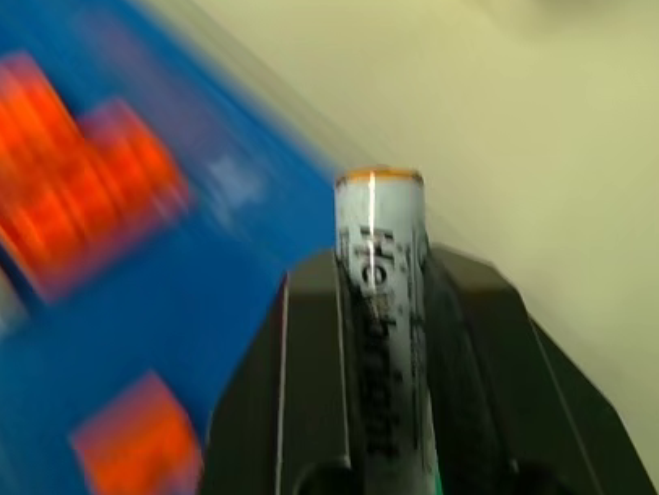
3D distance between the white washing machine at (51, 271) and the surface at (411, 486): no white washing machine in this image
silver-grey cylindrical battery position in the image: (382, 331)
